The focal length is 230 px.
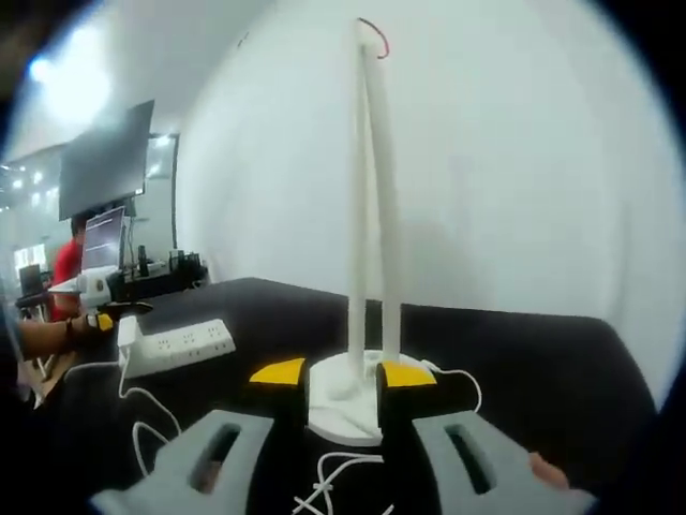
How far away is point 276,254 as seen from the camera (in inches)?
31.24

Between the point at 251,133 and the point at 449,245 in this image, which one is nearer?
the point at 449,245

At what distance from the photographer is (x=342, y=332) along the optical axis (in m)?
0.38

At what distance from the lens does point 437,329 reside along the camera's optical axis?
34.8 cm

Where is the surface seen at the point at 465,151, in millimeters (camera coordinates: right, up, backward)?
(239, 212, -364)

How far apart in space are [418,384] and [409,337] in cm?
27.5

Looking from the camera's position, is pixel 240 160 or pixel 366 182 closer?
pixel 366 182

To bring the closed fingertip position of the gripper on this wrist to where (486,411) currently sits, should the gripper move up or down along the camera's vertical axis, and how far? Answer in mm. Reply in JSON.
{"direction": "down", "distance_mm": 90}

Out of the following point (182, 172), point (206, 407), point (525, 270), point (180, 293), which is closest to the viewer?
point (206, 407)

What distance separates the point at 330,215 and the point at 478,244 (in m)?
0.38

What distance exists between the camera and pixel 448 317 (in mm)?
391

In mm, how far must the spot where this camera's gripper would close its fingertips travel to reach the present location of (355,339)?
76

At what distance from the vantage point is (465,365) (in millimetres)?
234

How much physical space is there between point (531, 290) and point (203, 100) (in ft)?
7.76

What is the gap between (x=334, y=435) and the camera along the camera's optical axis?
0.488 ft

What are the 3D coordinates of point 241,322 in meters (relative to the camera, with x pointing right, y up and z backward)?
(-0.213, -0.130, -0.426)

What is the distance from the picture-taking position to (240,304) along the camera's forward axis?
0.54 metres

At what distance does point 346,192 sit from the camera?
0.56m

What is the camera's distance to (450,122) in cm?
36.8

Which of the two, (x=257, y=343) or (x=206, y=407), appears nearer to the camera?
(x=206, y=407)

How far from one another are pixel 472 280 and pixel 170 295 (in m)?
0.90

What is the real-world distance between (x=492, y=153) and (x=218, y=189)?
1.27m

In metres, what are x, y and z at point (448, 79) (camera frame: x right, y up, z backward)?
(0.228, 0.393, -0.340)

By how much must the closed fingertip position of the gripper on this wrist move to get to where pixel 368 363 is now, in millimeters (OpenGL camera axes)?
(18, -69, -125)

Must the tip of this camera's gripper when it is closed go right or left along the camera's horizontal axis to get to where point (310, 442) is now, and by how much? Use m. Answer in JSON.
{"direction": "left", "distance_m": 0.040}

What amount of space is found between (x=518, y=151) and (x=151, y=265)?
1971 mm

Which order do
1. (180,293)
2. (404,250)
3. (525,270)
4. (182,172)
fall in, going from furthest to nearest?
(182,172) > (180,293) > (404,250) > (525,270)
